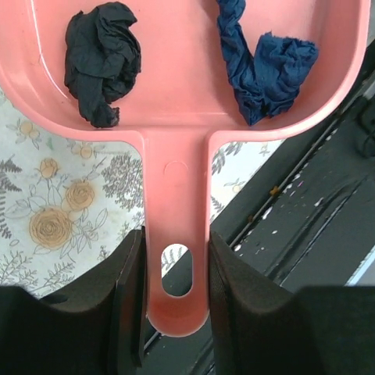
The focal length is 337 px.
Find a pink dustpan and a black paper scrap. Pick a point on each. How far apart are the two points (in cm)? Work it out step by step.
Pink dustpan: at (177, 117), depth ~ 14.9 cm
Black paper scrap: at (101, 59), depth ~ 13.5 cm
Offset across the image ~ 3.7 cm
Depth offset = 14.9 - 13.5 = 1.4 cm
Distance = sqrt(offset across the image**2 + depth offset**2) = sqrt(3.7**2 + 1.4**2) = 4.0 cm
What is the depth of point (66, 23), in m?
0.140
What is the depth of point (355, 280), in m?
0.362
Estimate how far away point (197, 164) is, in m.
0.127
